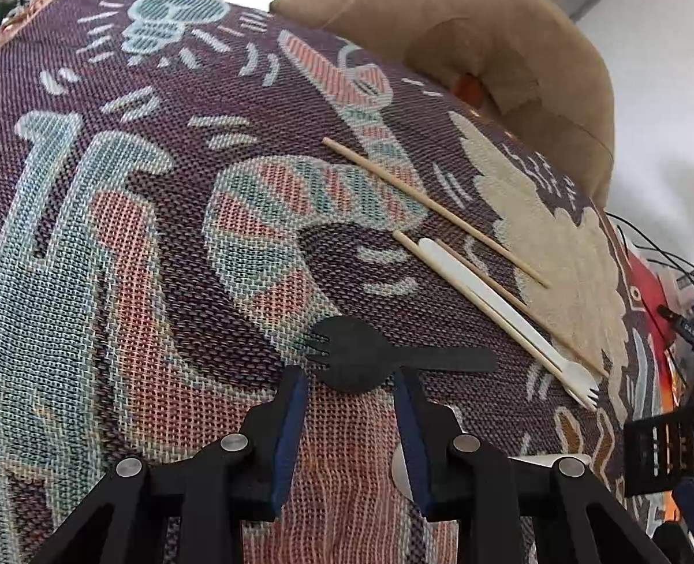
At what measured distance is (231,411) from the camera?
4.45 inches

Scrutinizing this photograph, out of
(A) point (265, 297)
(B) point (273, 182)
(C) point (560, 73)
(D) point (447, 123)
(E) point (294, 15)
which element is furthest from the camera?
(C) point (560, 73)

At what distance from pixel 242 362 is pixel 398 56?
44.4 centimetres

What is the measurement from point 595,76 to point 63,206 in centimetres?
62.9

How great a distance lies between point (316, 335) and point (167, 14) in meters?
0.254

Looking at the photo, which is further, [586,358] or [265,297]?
[586,358]

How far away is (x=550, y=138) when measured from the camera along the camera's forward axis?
0.432 m

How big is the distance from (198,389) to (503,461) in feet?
0.316

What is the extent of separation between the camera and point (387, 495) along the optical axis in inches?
4.85

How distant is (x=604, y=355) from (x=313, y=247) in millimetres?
265

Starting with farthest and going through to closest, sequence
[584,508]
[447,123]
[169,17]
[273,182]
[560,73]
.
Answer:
[560,73] → [447,123] → [169,17] → [273,182] → [584,508]

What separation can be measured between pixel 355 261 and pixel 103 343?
11.2 cm

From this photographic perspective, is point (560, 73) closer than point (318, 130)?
No

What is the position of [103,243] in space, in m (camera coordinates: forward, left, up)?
(0.113, 0.094, 0.015)

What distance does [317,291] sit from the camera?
0.148 m

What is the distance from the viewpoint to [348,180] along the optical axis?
183mm

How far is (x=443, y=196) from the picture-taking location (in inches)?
8.55

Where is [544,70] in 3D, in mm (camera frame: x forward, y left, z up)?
(395, -290, 311)

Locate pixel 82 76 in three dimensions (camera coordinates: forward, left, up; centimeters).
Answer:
(13.2, 14.8, 11.5)

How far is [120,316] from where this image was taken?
0.352 ft

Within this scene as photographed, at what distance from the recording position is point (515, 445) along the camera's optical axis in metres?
0.162

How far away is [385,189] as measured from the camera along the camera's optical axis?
0.636 ft

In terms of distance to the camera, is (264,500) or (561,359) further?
(561,359)
